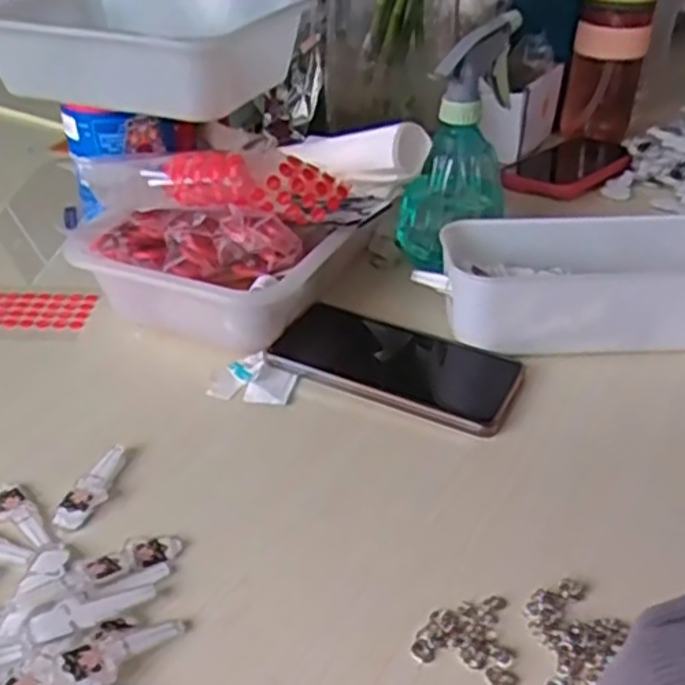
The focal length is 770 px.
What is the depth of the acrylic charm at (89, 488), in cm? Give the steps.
Opposite edges: (126, 451), (57, 529)
Actual size ≈ 5.9 cm
Apparent size = √((126 - 57)² + (529 - 451)²) = 104 px
Distance = focal length × actual size / apparent size = 770 × 5.9 / 104 = 43.7 cm
